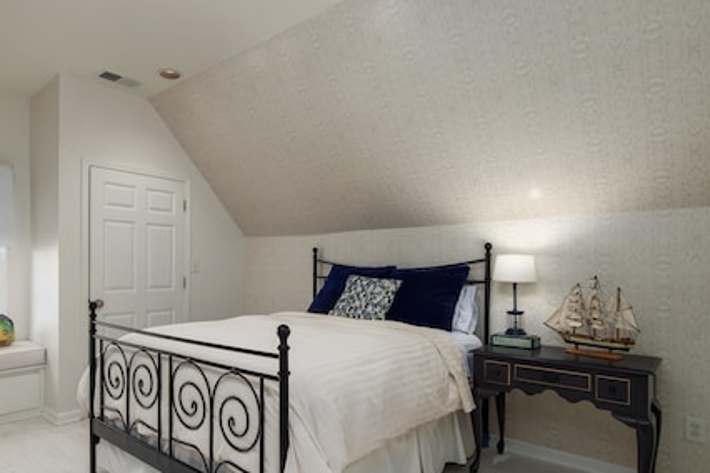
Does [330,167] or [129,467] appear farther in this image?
[330,167]

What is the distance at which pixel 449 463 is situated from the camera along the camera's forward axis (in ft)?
9.49

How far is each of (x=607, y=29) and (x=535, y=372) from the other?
1659mm

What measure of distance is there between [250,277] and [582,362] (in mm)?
3268

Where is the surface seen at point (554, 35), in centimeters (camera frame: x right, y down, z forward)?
(92, -93, 244)

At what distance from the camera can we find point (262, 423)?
5.47ft

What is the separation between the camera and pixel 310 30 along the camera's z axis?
290cm

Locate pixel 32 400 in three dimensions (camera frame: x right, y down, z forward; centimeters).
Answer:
(-251, 127, 327)

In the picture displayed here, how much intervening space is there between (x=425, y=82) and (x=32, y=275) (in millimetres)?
3412

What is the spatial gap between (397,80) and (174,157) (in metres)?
2.29

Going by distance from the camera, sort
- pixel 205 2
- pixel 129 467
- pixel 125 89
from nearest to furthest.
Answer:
pixel 129 467 < pixel 205 2 < pixel 125 89

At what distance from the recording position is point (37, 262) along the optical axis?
3.56 meters

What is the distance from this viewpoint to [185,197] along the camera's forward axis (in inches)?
168

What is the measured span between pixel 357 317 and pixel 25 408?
2.65 meters

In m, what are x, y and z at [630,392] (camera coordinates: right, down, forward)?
(1.26, 0.73, 2.30)

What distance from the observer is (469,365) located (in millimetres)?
2856

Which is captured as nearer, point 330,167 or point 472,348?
point 472,348

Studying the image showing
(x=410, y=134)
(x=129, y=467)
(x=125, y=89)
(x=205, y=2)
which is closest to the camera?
(x=129, y=467)

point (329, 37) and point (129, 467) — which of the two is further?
point (329, 37)

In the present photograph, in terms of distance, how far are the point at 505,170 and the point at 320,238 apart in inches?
71.1

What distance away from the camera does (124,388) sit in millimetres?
2256

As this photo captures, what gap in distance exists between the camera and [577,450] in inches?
116

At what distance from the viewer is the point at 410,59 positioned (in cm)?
279
